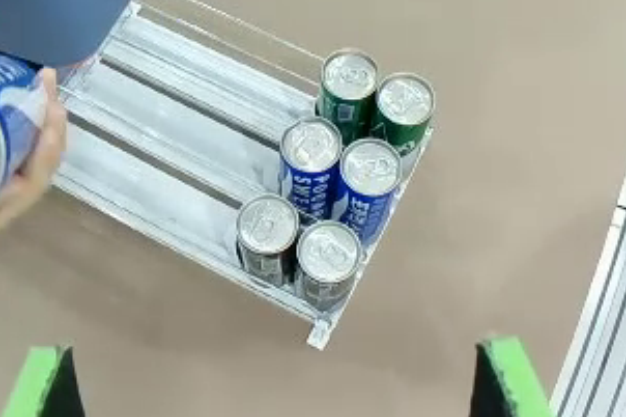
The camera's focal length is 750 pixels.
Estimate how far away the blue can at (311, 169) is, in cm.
61.1
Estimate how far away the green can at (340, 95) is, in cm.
63.5
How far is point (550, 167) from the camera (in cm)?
76.1
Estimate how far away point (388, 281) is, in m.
0.705
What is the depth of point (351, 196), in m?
0.607
